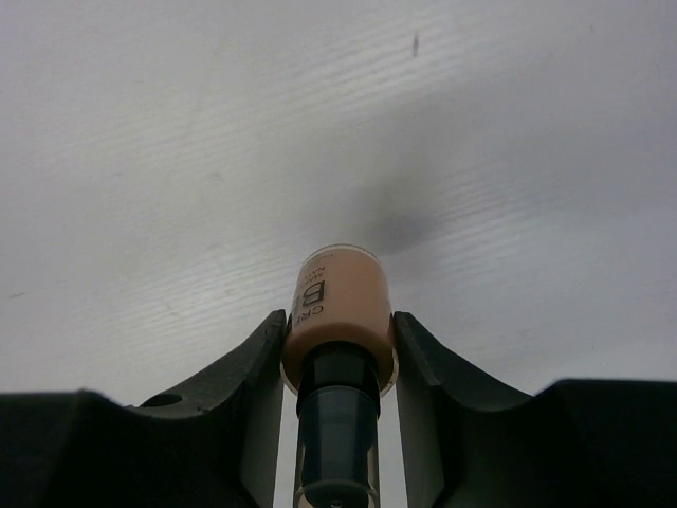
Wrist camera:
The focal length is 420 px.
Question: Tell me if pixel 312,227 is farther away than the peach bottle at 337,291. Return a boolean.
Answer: True

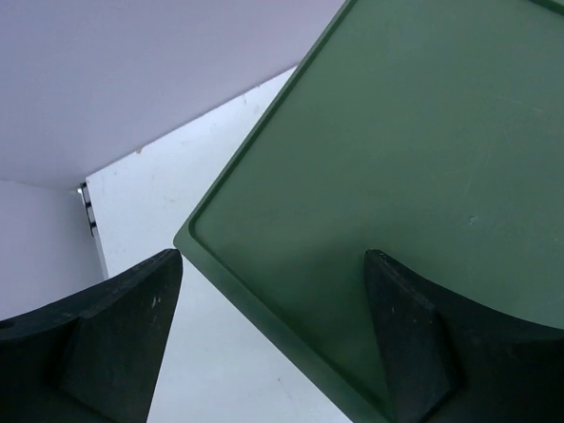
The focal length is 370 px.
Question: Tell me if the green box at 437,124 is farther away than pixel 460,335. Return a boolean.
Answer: True

